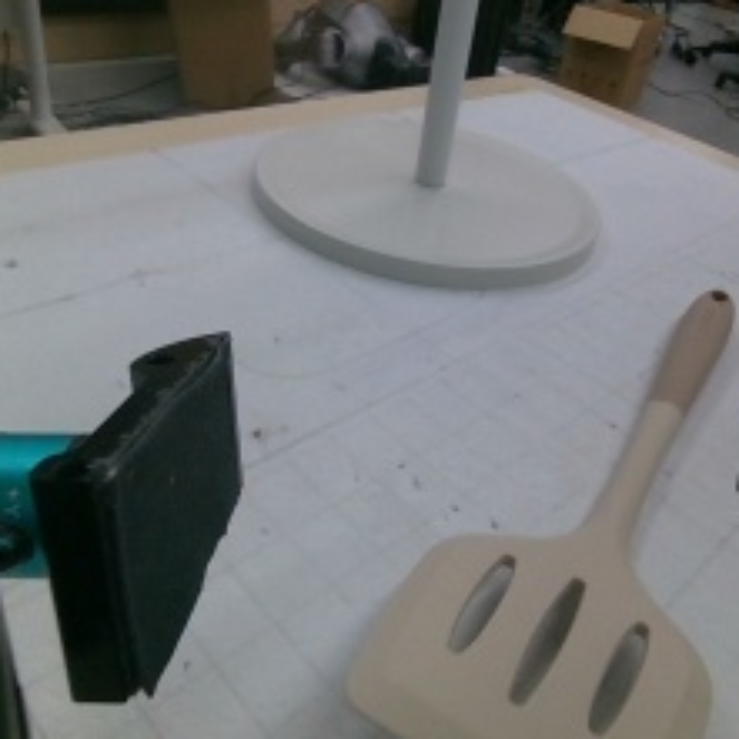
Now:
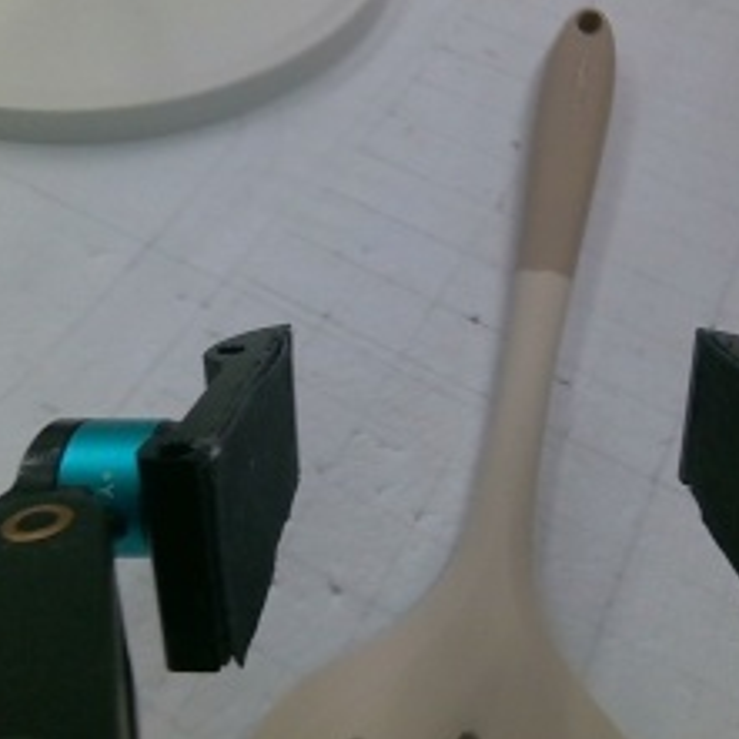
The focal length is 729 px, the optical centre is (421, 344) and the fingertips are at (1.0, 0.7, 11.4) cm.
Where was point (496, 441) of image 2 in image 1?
[615, 486]
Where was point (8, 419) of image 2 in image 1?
[316, 384]
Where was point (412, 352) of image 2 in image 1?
[569, 428]
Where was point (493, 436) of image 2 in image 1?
[614, 483]
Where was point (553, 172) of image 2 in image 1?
[680, 362]
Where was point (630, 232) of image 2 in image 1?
[729, 410]
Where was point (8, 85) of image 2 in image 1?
[357, 235]
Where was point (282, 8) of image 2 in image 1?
[522, 244]
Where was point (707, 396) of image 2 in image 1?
out of view
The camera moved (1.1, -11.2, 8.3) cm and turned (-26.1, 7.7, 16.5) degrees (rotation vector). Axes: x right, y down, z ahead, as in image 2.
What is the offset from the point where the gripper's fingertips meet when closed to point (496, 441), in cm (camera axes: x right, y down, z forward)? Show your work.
Match in image 1: (615, 486)
Lens distortion: small
With the camera's turn undone = (615, 486) rotated by (26.1, -7.7, -16.5) degrees = (501, 104)
Shift in y = 104 - 441 = -337 px
Pixels from centre = 104 - 344 = -240 px
Depth = (focal length * move down - pixels from centre * move ahead) / shift = (729 * (-11.2) - (-240) * 8.3) / (-337) = (-8164.8 - (-1992)) / (-337) = -6172.8 / (-337) = 18.3 cm
Right of the camera = (x - centre x) * depth / focal length = (496 - 421) * 18.3 / 729 = 1.9 cm
Down from the camera = (y - centre y) * depth / focal length = (441 - 344) * 18.3 / 729 = 2.4 cm
From the fingertips = (right, down, depth) - fingertips = (1.9, 2.4, 18.3) - (1.0, 0.7, 11.4) = (0.9, 1.7, 6.9) cm
If I closed now, would that point be between the fingertips? no
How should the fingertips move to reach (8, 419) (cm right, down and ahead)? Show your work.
Match in image 1: (316, 384)
Lens distortion: small
With the camera's turn undone = (316, 384) rotated by (26.1, -7.7, -16.5) degrees = (167, 84)
Shift in y = 84 - 419 = -335 px
Pixels from centre = 84 - 344 = -260 px
Depth = (focal length * move down - pixels from centre * move ahead) / shift = (729 * (-11.2) - (-260) * 8.3) / (-335) = (-8164.8 - (-2158)) / (-335) = -6006.8 / (-335) = 17.9 cm
Right of the camera = (x - centre x) * depth / focal length = (8 - 421) * 17.9 / 729 = -10.1 cm
Down from the camera = (y - centre y) * depth / focal length = (419 - 344) * 17.9 / 729 = 1.8 cm
From the fingertips = (right, down, depth) - fingertips = (-10.1, 1.8, 17.9) - (1.0, 0.7, 11.4) = (-11.1, 1.1, 6.5) cm
If I closed now, would that point be between the fingertips? no
